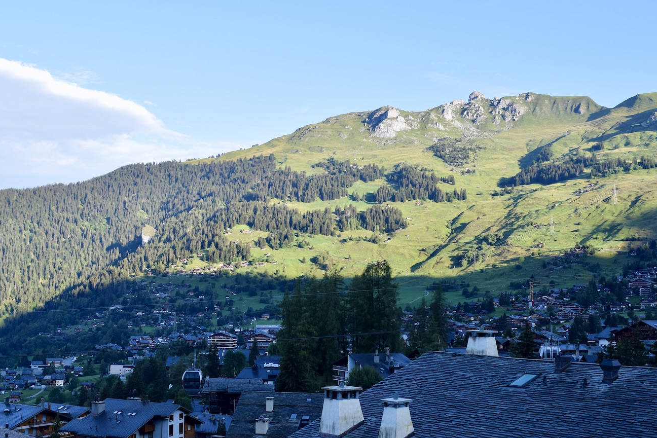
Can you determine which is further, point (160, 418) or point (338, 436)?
point (160, 418)

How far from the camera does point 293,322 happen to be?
79.4 m

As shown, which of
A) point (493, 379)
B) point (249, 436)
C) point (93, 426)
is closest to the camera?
point (493, 379)

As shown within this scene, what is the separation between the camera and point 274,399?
56.9 metres

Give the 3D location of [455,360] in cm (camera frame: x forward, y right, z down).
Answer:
(1987, 372, 415)

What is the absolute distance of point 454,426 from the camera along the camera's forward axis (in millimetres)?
15893

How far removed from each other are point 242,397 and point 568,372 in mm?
44508

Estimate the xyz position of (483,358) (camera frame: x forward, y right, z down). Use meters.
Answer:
(19.41, 4.44, 4.01)

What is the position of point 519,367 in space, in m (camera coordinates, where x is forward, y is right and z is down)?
(18.23, 5.12, 4.01)

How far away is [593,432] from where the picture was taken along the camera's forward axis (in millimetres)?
14225

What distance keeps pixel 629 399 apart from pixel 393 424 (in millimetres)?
5256

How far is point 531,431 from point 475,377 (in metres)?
3.45

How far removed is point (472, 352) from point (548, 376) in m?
3.67

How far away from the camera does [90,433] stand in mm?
61665

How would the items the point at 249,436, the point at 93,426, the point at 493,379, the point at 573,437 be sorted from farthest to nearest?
the point at 93,426 > the point at 249,436 > the point at 493,379 > the point at 573,437

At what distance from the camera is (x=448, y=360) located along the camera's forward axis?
2001 centimetres

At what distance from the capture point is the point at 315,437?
17.0 meters

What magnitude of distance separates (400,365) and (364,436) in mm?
55802

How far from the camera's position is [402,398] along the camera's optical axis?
16.1 m

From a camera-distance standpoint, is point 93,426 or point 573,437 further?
point 93,426

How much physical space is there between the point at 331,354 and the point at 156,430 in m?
21.4

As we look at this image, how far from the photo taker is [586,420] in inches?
580

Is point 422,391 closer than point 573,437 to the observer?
No
